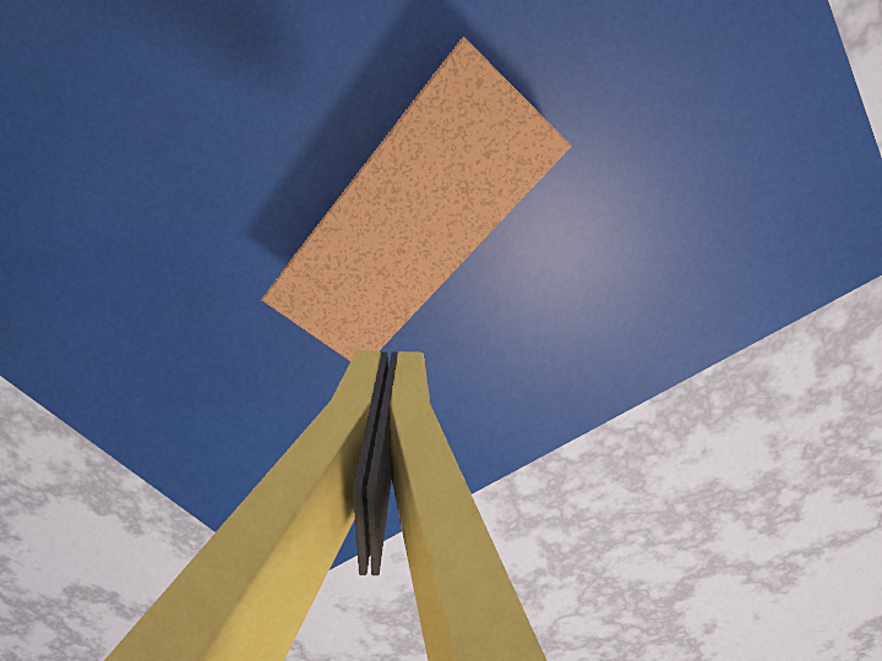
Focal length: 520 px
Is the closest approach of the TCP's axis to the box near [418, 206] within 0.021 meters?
Yep
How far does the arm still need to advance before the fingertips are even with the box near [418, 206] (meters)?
0.105 meters more.
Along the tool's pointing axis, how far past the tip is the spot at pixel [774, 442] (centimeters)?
About 14.8 centimeters, forward only.
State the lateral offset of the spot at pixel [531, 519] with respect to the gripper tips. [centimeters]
Roughly 6.9 centimeters to the right.
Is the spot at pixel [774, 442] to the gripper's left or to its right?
Going by the photo, right.
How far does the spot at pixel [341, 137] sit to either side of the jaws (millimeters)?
35 millimeters to the left, more or less.
